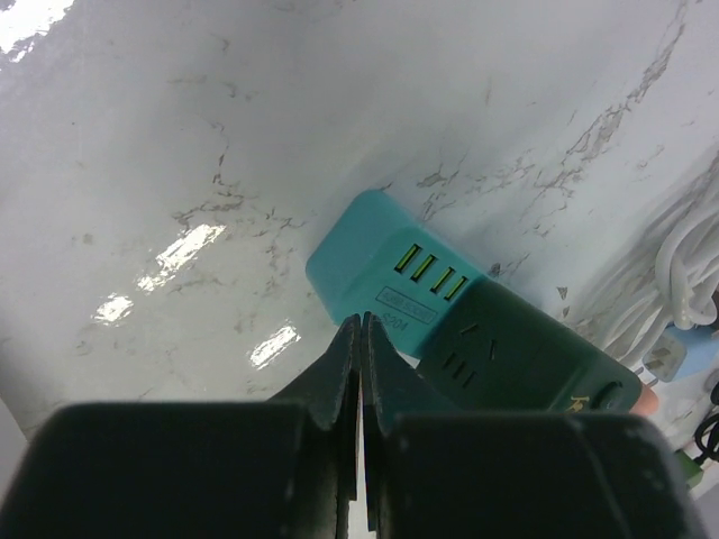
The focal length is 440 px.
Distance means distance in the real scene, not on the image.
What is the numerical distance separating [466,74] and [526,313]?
93 mm

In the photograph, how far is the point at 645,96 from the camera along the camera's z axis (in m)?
0.208

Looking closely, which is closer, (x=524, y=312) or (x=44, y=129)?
(x=44, y=129)

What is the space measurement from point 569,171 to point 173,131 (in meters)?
0.177

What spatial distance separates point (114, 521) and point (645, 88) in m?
0.253

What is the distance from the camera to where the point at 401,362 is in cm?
10.1

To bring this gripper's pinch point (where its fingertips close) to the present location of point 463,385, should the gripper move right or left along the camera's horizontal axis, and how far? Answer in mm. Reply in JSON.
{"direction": "right", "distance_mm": 39}

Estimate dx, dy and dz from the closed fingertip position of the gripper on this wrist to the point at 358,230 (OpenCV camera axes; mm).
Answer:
(-1, -34, 18)

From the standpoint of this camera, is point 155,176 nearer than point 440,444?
No

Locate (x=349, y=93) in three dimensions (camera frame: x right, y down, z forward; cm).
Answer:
(-0.6, -6.2, 15.3)

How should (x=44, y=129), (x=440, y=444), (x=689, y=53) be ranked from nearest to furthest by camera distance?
(x=440, y=444), (x=44, y=129), (x=689, y=53)

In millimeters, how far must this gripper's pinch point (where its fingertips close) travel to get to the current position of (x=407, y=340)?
43

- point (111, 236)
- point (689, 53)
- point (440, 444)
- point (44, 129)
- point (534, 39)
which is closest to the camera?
point (440, 444)

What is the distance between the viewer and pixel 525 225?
223 mm

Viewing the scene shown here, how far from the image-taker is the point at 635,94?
0.205 m

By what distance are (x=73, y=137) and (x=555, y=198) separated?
8.03 inches

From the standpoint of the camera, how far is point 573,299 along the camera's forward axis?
0.275 metres

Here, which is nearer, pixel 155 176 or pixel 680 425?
pixel 155 176

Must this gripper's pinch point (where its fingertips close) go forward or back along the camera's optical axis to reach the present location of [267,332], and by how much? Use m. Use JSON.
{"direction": "forward", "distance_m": 0.046}

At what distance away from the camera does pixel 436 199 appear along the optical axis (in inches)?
7.57

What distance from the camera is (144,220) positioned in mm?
149

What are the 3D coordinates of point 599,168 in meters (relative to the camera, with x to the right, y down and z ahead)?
(0.119, -0.052, 0.222)

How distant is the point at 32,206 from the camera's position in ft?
0.438

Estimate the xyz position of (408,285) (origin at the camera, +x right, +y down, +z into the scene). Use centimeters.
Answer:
(1.6, 0.6, 17.0)

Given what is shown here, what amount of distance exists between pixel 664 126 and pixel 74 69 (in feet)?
0.842

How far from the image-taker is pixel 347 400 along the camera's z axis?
82mm

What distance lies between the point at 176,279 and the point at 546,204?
0.574 feet
